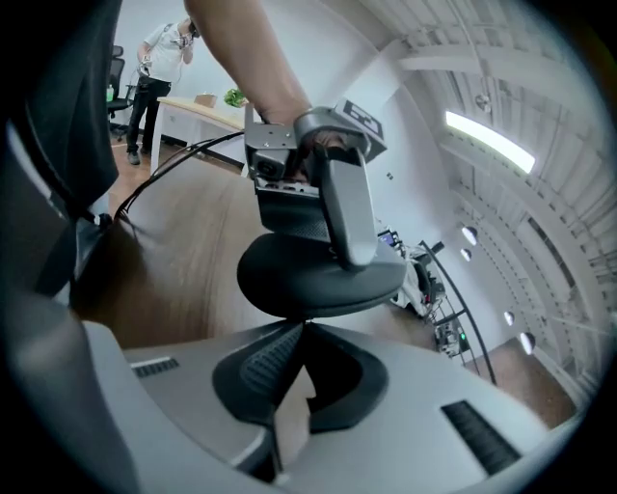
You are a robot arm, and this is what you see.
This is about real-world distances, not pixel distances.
I want to know how far the spot at pixel [338, 245] is from the spot at pixel [308, 158]. A rough figure will do. Write numbers in words. Answer: ninety-three millimetres
Tell which is farther away: the spot at pixel [314, 177] or the spot at pixel [315, 306]. Answer: the spot at pixel [314, 177]
I'd like the distance from the camera to the spot at pixel [308, 158]. A rough figure will do. Write numbers in words. Answer: one hundred thirty-two millimetres
How far away from the viewer does the spot at pixel [310, 110] sit? A rough figure will do. Write numbers in words. Answer: one hundred twelve millimetres
Which one is farther, camera-wise: the spot at pixel [338, 245] or the spot at pixel [412, 240]? Answer: the spot at pixel [412, 240]
Work out how far the spot at pixel [310, 110] is from the spot at pixel [325, 135]. A rough figure will do. Write numbers in words. Answer: thirty-one millimetres
how far apart the spot at pixel [315, 306] and the spot at pixel [314, 177]
A rough figure will do. Write numbers in words. Answer: one hundred fourteen millimetres
Can you tell if the spot at pixel [325, 135] is more than 80 millimetres away from the camera? (yes/no) Answer: yes
